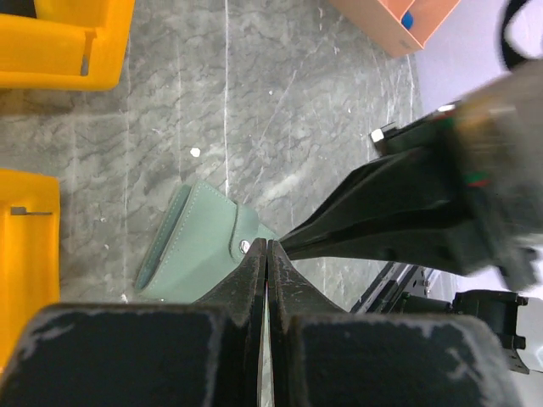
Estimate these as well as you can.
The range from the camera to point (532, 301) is 13.9 in.
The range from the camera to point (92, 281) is 7.1 in.
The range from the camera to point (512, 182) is 4.1 in.
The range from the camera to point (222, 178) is 9.7 in.
